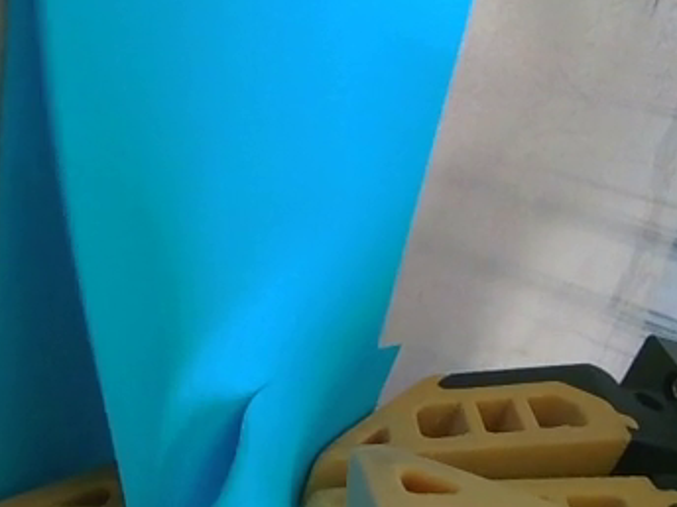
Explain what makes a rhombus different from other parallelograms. A rhombus is a parallelogram whose four sides are all equal in length.
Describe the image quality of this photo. The photo is somewhat soft and grainy, with bright light falling on the middle and darker shadow on the left.
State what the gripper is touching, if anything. The tan gripper fingers appear to be touching a thin, creased sheet of material.
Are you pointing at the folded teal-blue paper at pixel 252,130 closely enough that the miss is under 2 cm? no
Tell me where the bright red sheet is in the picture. The sheet is blue, not red.
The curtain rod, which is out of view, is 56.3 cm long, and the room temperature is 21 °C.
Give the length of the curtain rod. 56.3 cm
